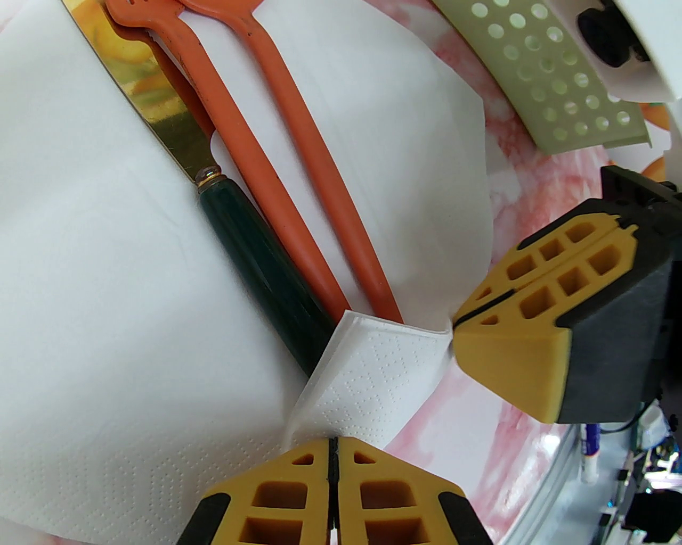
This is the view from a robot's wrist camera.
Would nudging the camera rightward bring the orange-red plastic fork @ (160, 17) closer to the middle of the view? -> No.
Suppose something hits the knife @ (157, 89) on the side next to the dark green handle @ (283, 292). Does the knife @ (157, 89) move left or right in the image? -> Left.
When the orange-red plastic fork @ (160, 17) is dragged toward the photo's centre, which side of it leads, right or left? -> Right.
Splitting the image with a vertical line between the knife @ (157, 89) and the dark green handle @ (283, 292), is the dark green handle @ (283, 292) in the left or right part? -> Right.
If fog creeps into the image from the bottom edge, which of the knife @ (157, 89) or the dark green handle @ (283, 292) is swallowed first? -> The dark green handle.
